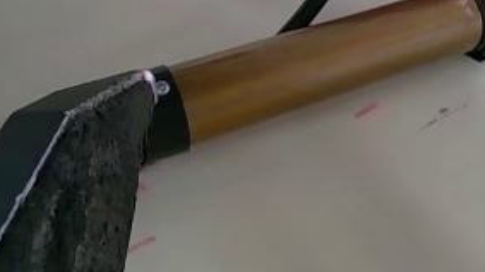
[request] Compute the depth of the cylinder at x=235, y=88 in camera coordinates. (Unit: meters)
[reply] 0.229 m
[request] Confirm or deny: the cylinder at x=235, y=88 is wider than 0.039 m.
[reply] No
